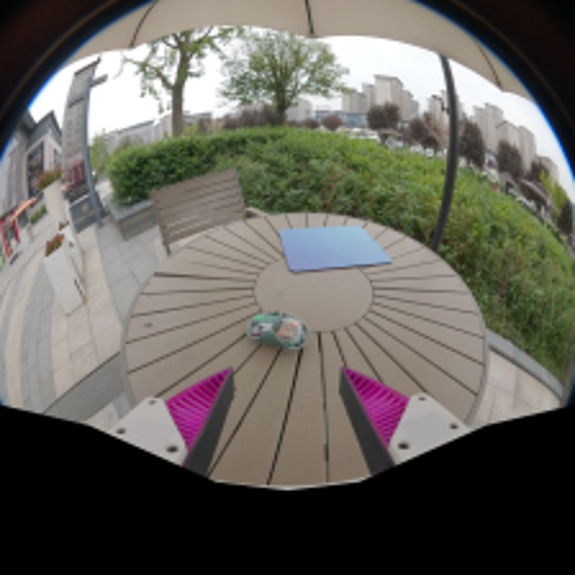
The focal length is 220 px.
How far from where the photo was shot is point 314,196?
2069 mm

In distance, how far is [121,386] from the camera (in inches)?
38.76

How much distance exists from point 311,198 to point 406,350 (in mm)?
2005

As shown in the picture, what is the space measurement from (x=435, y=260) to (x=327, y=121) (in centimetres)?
660.4

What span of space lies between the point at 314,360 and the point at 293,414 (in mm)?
91

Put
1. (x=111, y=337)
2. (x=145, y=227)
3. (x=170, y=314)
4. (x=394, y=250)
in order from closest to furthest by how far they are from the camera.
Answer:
(x=170, y=314) → (x=394, y=250) → (x=111, y=337) → (x=145, y=227)

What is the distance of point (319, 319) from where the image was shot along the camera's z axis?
386 mm

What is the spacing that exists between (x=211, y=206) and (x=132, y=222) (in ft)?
7.308

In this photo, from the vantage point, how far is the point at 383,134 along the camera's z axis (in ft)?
14.217

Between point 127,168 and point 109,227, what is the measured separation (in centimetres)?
142.4

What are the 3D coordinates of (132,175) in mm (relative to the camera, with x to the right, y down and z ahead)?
(-2184, -1555, 2271)

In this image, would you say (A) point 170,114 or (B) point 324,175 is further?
(A) point 170,114

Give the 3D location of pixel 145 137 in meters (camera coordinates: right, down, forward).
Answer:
(-3.302, -3.453, 3.446)

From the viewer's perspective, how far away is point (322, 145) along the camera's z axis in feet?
8.380

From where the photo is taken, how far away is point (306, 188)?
217.7 cm

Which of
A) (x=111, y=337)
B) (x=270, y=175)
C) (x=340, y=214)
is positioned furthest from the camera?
(x=270, y=175)

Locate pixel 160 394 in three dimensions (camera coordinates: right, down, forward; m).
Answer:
(-0.190, 0.160, 0.266)

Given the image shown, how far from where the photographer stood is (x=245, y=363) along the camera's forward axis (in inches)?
12.70

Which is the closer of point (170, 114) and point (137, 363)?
point (137, 363)

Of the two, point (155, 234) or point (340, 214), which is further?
point (155, 234)

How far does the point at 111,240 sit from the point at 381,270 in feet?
11.717

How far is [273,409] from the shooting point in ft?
0.860

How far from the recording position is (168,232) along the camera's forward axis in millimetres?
969
